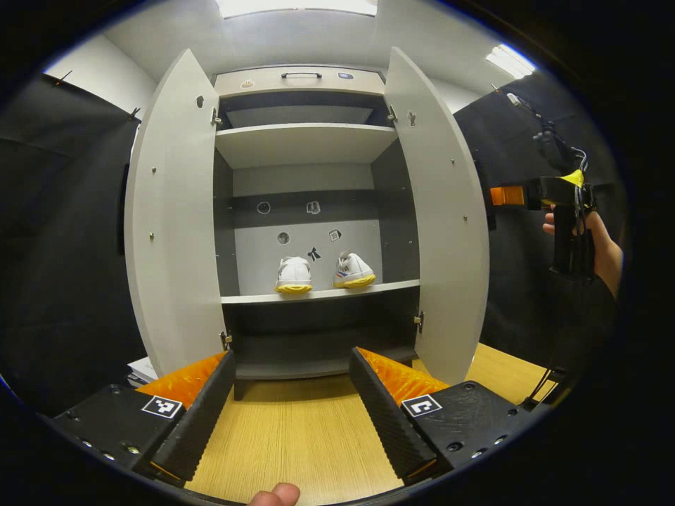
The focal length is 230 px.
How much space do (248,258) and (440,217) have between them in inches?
22.27

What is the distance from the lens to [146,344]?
16.6cm

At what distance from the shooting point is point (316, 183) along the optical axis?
711 mm

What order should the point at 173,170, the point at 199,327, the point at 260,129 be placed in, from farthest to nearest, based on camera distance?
the point at 260,129
the point at 199,327
the point at 173,170

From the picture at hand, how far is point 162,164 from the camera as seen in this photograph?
0.702 ft

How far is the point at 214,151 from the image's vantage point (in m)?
0.46

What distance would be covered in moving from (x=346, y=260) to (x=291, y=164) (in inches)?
17.60

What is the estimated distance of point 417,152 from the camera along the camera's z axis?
1.487ft

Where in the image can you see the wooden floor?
(292, 450)

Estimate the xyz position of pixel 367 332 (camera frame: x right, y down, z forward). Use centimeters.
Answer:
(9.9, 27.5, 64.8)

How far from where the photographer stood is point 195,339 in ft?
0.90

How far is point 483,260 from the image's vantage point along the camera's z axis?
1.048 feet

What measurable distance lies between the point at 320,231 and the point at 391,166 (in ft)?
1.06

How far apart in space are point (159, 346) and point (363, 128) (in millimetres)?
651

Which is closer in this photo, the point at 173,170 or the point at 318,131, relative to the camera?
the point at 173,170

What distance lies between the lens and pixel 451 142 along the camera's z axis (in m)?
0.33

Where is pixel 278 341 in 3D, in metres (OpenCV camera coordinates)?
(-0.165, 0.294, 0.593)

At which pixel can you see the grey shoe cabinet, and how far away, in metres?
(306, 144), 0.562 metres

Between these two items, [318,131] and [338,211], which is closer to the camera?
[318,131]
